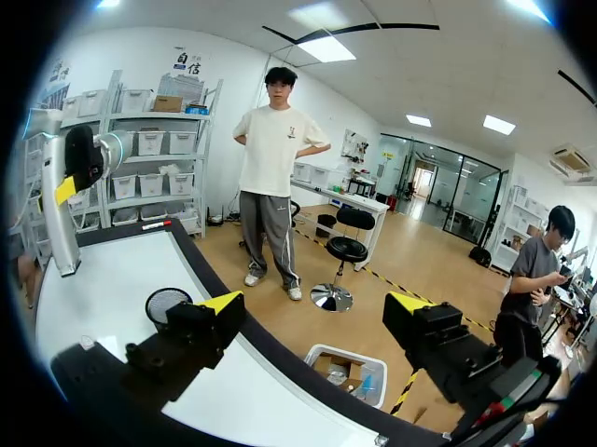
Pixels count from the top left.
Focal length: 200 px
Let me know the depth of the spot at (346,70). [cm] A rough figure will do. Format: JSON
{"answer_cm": 253}

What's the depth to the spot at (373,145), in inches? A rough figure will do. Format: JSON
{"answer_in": 214}

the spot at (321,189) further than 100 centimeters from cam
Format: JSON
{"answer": true}

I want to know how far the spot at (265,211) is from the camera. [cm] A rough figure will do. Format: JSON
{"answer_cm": 133}

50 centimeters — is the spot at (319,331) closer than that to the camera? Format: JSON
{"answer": false}

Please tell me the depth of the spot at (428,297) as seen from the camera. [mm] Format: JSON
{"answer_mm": 1799}

